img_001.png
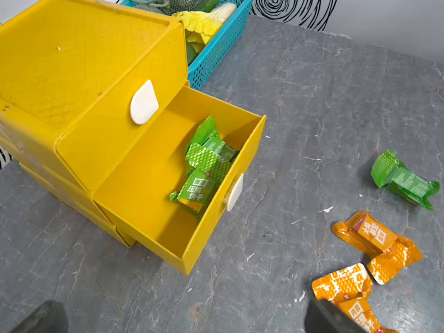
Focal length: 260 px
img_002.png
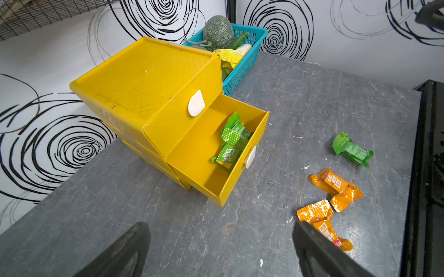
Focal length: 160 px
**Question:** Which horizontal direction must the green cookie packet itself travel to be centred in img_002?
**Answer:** Left.

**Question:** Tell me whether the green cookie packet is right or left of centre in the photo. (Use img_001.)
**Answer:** Right.

